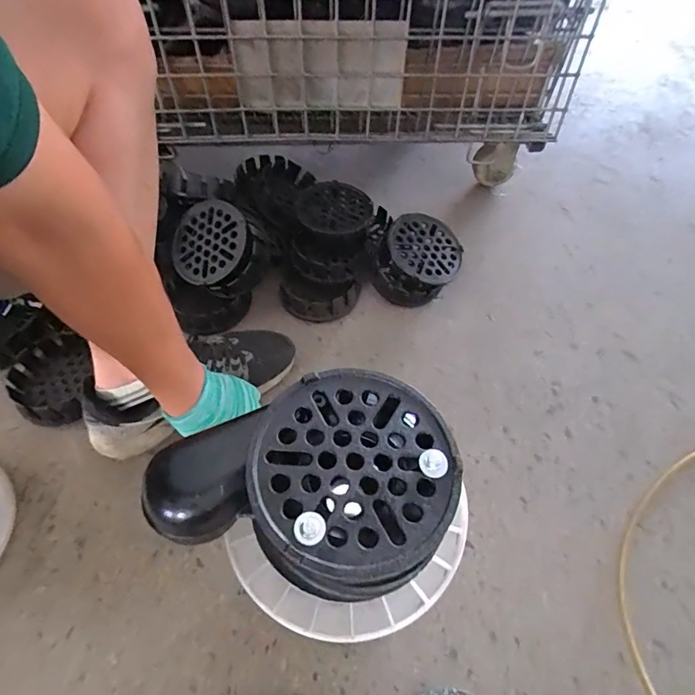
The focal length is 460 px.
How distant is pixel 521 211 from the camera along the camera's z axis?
92.7 centimetres

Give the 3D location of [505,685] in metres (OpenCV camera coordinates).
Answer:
(0.167, 0.357, 0.486)

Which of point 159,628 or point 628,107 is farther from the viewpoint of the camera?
point 628,107

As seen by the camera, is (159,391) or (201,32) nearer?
(159,391)

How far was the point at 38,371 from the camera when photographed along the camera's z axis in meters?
0.68

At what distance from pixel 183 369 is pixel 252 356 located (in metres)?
0.19

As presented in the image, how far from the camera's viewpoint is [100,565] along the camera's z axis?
1.800 ft

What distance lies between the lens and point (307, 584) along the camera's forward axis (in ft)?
1.05

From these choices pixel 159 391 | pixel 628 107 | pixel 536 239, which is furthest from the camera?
pixel 628 107

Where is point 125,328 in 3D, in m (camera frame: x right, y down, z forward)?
(-0.186, -0.016, 0.385)

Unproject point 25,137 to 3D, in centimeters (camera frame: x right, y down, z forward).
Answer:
(-18.8, -12.3, 26.9)

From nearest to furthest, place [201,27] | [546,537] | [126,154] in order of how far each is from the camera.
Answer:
1. [126,154]
2. [546,537]
3. [201,27]

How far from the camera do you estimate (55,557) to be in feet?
1.81

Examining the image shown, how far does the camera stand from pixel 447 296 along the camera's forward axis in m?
0.78

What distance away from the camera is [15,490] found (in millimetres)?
594

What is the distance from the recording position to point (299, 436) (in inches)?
12.03

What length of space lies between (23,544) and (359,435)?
51.2cm

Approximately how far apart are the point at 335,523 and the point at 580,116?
1.17 meters

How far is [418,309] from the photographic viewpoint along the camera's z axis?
761mm

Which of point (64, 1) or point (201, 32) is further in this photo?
point (201, 32)

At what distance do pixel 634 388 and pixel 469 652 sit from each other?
1.415 ft

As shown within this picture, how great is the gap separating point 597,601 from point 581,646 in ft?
0.17

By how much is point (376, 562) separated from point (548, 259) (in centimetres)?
71.3
